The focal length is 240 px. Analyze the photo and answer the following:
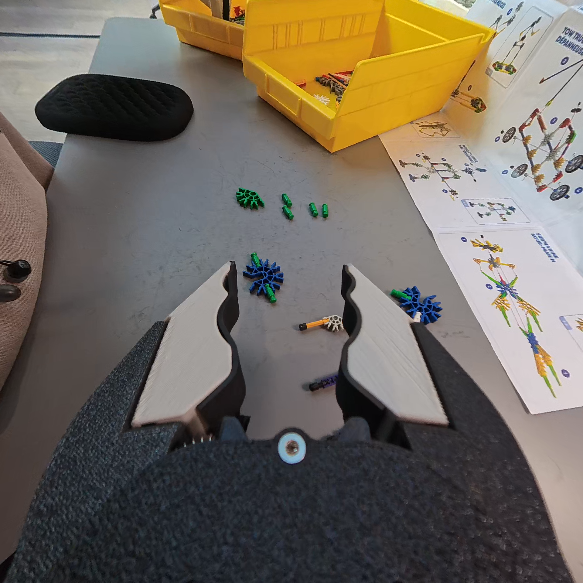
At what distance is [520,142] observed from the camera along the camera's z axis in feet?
1.067

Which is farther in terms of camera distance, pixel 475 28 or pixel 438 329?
pixel 475 28

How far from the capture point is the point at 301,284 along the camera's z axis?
0.231m

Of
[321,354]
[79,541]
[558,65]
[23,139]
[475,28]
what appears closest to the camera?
[79,541]

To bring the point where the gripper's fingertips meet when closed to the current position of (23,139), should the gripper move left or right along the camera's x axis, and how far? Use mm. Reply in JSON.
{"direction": "left", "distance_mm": 266}

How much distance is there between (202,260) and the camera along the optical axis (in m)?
0.234

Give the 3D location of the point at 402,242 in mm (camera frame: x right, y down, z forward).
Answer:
(122, -54, 269)

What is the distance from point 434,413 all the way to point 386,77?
36.6 cm

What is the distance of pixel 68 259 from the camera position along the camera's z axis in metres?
0.222

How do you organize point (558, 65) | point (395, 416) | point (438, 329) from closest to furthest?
point (395, 416) → point (438, 329) → point (558, 65)

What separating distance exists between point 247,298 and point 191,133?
0.271m

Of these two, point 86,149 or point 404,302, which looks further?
point 86,149

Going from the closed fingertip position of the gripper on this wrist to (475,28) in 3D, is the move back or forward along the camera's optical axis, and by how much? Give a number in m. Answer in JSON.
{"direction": "forward", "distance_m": 0.202}

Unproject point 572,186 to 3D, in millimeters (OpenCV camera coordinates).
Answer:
(321, -120, 280)

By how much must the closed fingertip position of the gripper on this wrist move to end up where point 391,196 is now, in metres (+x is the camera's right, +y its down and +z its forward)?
(0.125, -0.104, 0.154)

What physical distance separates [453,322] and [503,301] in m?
0.065

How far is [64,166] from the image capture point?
282 mm

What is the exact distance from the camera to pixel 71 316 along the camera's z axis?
0.645 ft

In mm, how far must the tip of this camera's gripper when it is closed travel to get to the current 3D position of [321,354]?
84

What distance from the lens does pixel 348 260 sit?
0.250 metres

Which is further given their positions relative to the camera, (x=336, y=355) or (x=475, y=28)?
(x=475, y=28)

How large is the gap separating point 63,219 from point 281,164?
0.247 meters

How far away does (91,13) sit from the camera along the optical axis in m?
2.318

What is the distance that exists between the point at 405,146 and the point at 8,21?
3767 millimetres

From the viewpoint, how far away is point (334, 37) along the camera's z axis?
41.5 cm

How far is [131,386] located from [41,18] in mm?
3900

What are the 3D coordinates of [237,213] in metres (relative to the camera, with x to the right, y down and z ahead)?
(-0.059, -0.085, 0.269)
